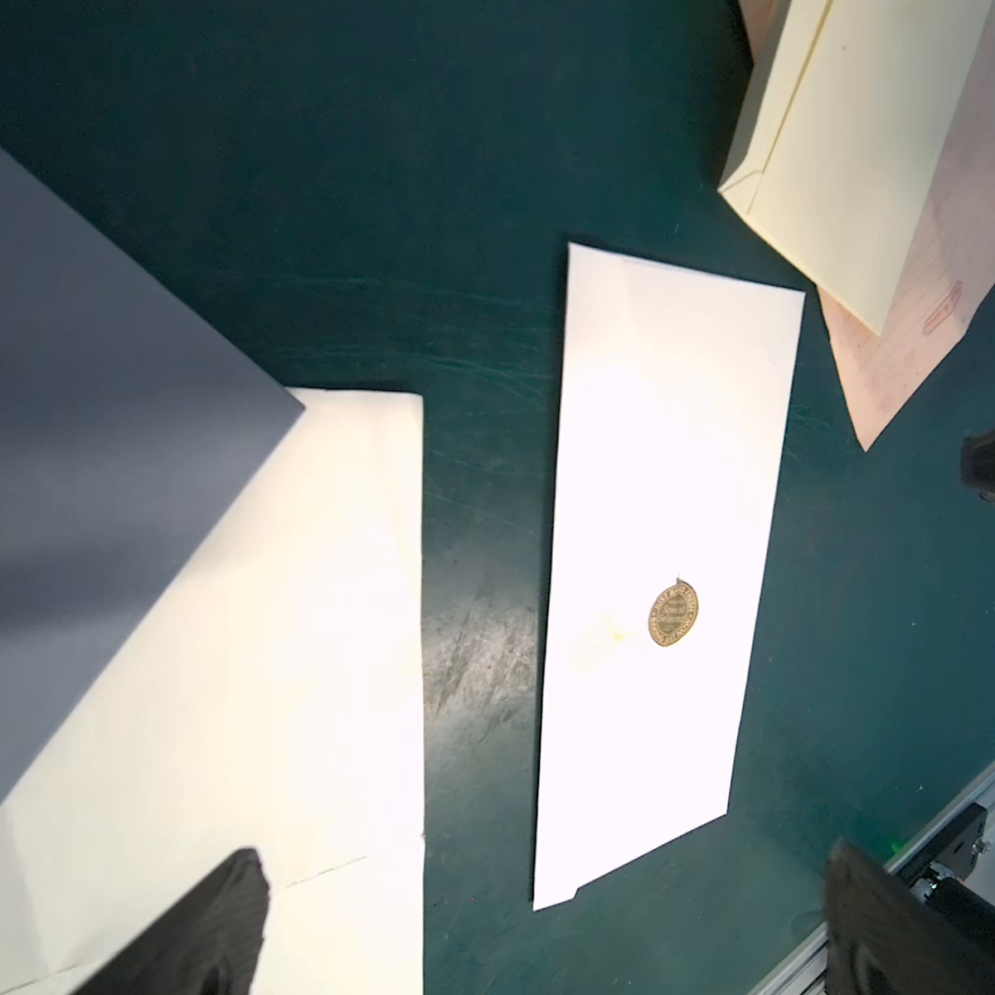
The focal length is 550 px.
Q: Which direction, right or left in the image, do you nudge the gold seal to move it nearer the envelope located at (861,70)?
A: right
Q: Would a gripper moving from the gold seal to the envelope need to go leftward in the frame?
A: no
